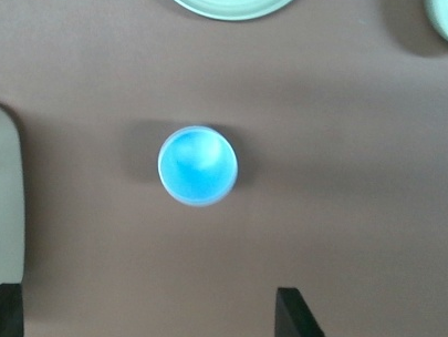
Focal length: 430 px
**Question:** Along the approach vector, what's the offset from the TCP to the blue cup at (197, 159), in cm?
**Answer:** About 33.5 centimeters.

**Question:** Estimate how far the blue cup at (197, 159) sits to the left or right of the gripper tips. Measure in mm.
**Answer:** About 33 millimeters to the right.

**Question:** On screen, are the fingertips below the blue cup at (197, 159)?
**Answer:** Yes.

